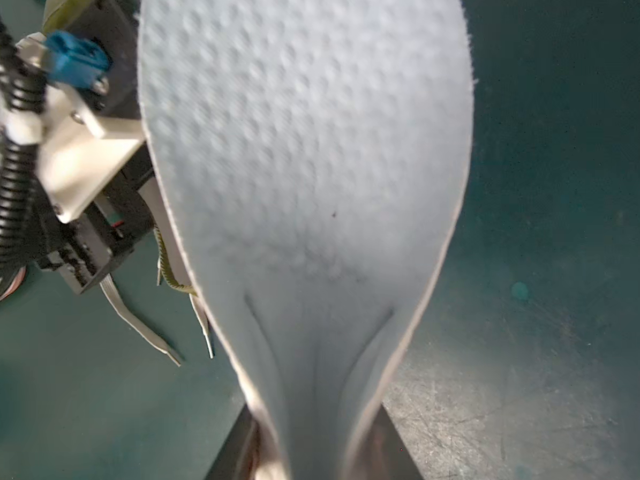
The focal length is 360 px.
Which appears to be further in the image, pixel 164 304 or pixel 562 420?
pixel 164 304

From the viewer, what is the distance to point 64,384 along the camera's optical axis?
0.396m

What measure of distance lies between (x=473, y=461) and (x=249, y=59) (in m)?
0.261

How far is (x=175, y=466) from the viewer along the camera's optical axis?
0.333 metres

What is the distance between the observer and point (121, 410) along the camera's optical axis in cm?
36.0

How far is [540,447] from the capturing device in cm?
23.1

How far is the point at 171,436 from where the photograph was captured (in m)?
0.335

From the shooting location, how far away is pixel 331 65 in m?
0.083

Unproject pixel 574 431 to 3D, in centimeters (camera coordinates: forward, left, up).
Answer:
(22.5, -14.7, -10.3)

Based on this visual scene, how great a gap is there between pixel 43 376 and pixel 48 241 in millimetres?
329

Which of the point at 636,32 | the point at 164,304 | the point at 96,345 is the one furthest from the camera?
the point at 96,345

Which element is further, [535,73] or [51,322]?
[51,322]

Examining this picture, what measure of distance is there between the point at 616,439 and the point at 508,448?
5.5 centimetres

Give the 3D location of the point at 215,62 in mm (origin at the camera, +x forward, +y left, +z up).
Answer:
(79, 24, 38)

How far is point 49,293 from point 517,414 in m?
0.476

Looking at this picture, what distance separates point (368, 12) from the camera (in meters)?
0.081

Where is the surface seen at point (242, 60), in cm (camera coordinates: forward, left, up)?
(8.0, 1.8, 3.9)

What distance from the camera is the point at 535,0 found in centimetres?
23.2

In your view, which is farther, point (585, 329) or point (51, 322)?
point (51, 322)

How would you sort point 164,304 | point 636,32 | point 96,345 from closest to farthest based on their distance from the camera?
point 636,32, point 164,304, point 96,345

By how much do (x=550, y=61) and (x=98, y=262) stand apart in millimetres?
291

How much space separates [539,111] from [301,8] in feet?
0.684

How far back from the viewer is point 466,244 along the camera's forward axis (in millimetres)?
246
